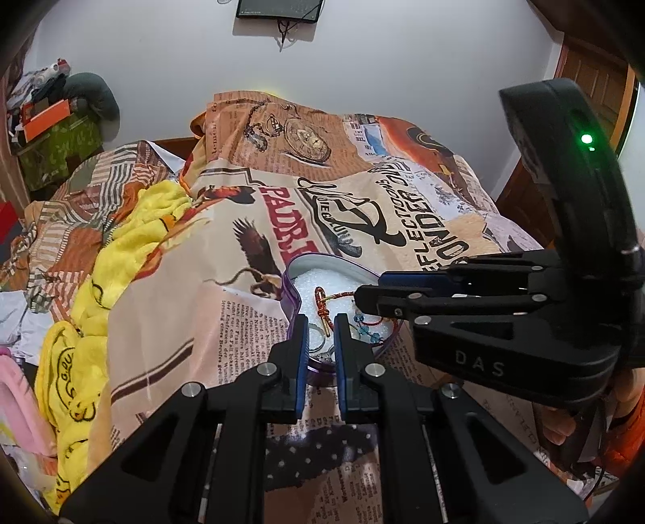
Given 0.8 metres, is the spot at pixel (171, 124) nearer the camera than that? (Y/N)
N
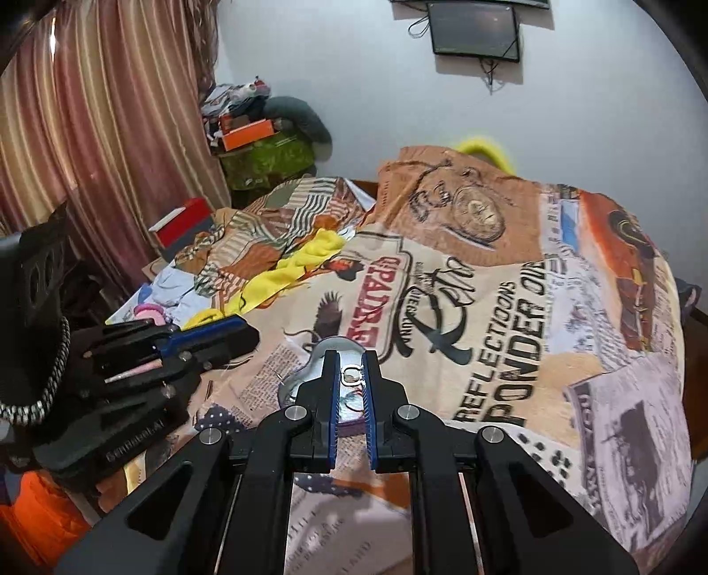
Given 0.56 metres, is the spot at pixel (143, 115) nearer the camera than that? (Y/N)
N
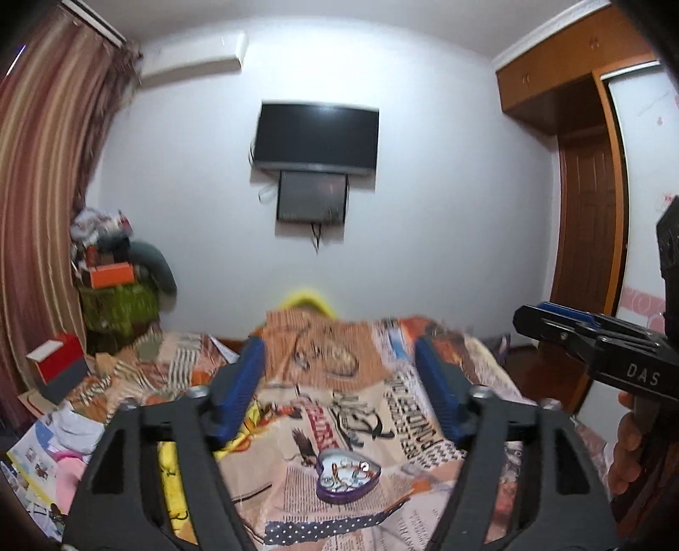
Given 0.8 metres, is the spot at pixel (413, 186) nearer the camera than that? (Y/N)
N
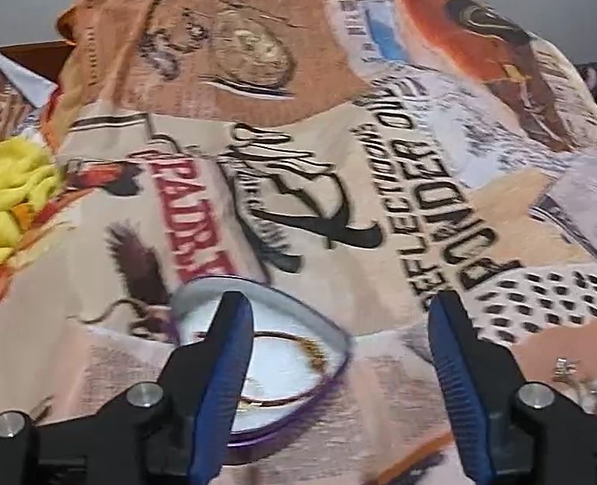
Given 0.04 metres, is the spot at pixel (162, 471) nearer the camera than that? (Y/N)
N
